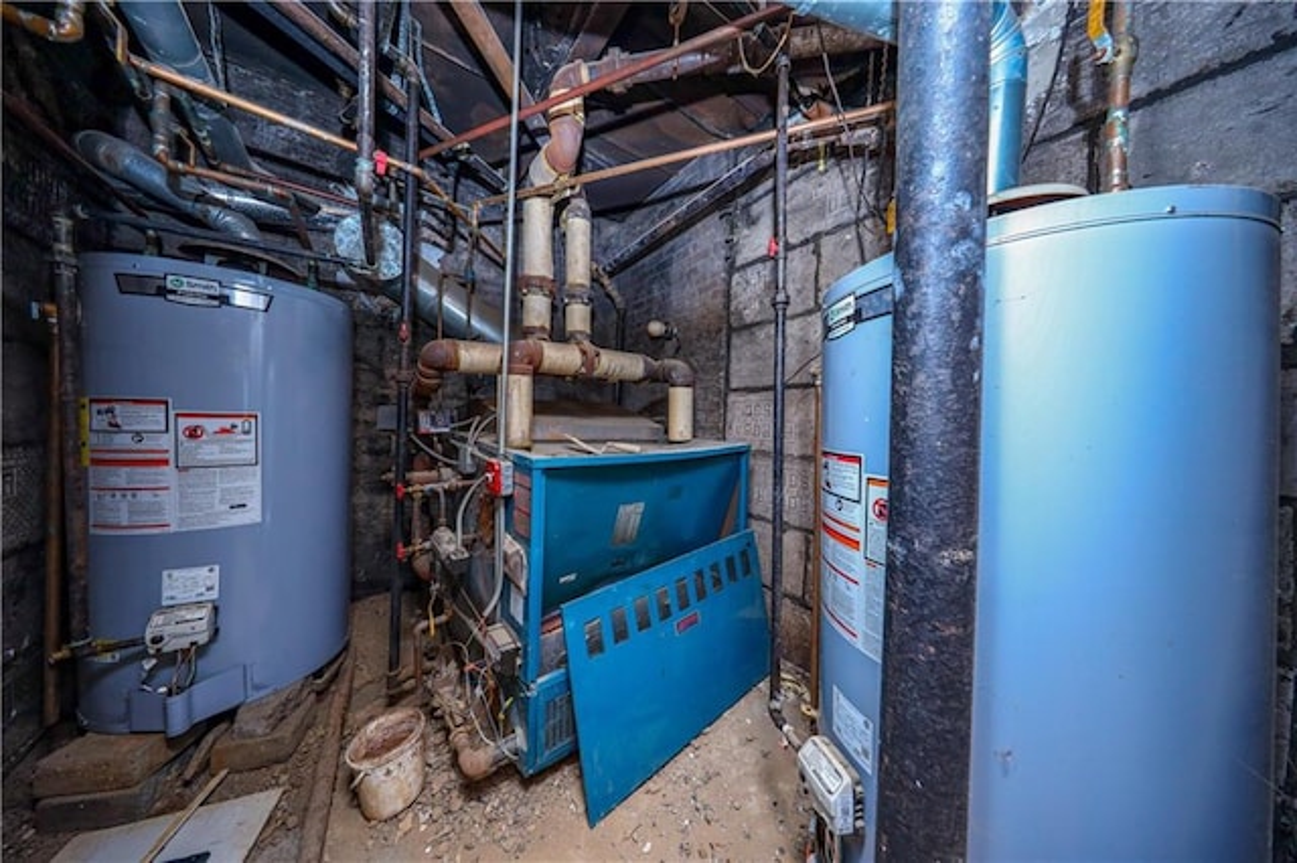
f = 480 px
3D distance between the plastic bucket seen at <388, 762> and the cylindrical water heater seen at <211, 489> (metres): 0.94
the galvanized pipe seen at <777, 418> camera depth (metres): 1.68
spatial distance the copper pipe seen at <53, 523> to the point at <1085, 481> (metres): 2.37
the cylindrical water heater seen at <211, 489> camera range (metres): 1.42
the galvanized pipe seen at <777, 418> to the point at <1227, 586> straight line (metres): 1.09
